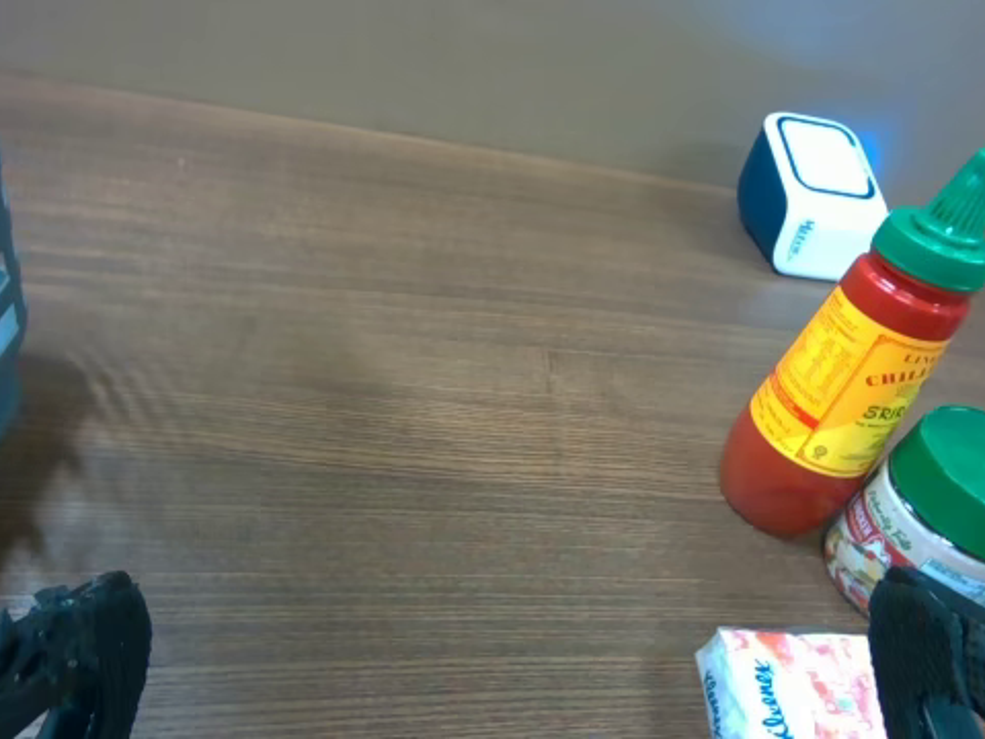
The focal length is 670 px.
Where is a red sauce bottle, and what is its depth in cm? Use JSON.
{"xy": [821, 417], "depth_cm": 27.4}
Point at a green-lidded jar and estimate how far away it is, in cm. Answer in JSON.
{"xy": [967, 512], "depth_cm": 24.2}
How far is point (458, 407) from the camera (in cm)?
34.5
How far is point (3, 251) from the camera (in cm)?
24.9
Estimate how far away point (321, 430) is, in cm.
31.7
